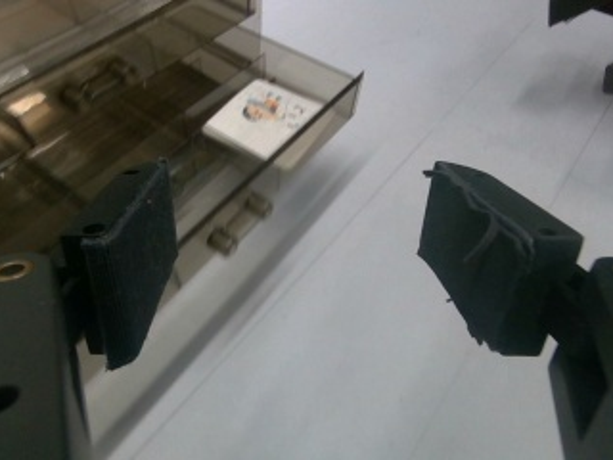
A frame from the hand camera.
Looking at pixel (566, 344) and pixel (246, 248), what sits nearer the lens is pixel (566, 344).
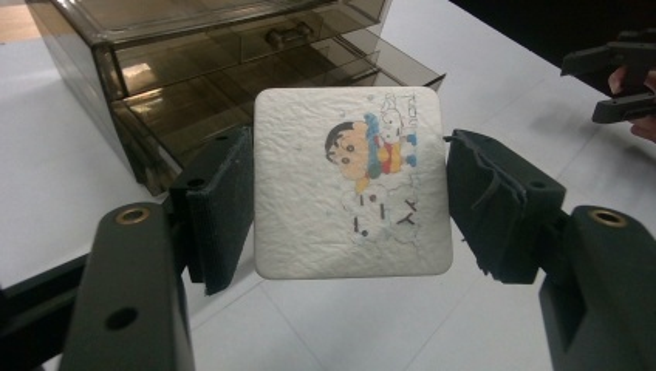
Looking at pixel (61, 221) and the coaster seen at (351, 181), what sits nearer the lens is the coaster seen at (351, 181).
